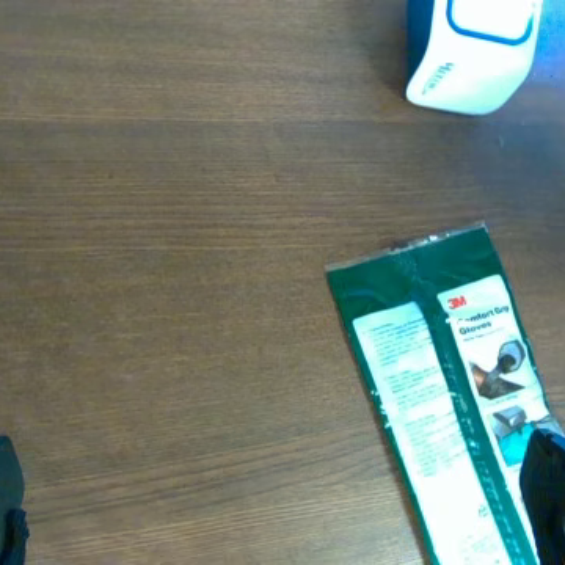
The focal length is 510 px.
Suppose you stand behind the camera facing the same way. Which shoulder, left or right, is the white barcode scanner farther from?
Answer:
Left
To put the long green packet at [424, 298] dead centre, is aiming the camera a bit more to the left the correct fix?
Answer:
No
